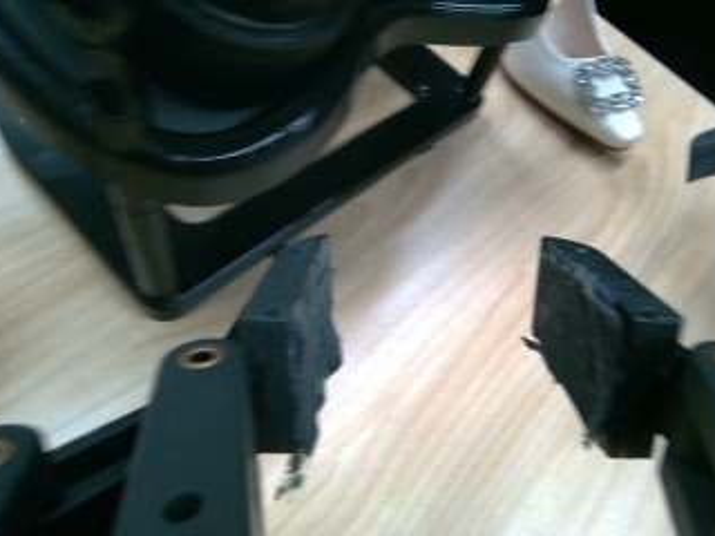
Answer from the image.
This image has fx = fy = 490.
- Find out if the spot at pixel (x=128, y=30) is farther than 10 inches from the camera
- no
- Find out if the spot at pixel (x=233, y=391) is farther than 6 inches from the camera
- no
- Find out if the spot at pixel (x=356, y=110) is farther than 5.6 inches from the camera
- yes
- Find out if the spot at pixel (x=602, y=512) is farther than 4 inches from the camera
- yes
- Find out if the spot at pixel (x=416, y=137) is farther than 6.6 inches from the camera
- yes
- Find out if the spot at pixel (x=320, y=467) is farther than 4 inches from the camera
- yes
